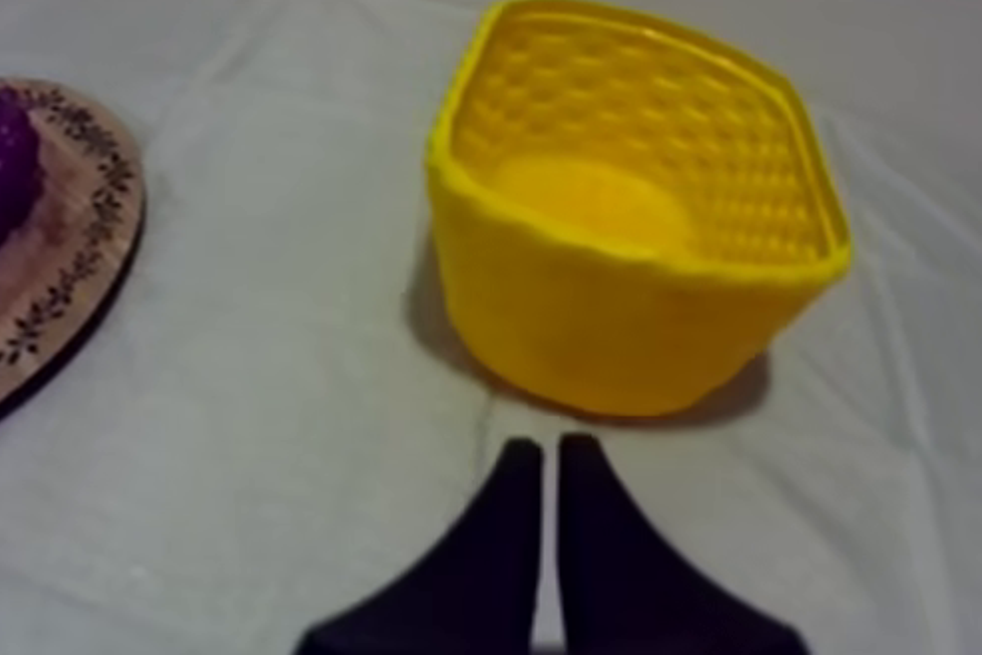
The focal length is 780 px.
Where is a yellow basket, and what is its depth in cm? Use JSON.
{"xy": [646, 279], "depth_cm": 27.4}
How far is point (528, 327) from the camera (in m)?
0.31
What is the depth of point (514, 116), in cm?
45.2
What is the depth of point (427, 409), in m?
0.33
